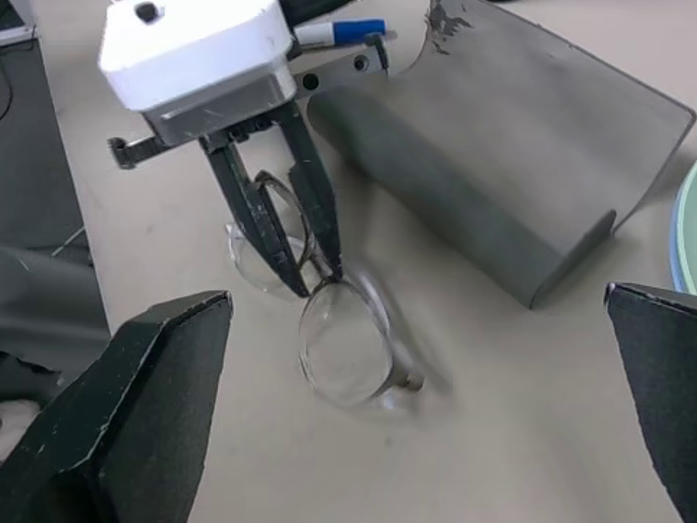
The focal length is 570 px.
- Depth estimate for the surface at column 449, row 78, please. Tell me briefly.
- It's roughly 30.4 cm from the lens.
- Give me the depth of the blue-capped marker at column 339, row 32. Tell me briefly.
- It's roughly 33.4 cm from the lens.
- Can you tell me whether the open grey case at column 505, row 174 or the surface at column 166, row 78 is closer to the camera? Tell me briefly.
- It looks like the surface at column 166, row 78 is nearer.
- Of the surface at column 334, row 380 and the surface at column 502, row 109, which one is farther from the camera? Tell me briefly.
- It would be the surface at column 502, row 109.
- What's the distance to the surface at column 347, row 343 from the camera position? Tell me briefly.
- 25.1 cm from the camera.
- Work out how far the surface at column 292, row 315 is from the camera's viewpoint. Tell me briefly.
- About 26.0 cm from the camera.
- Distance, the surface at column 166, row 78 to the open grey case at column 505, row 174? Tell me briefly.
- Straight line: 17.9 cm.
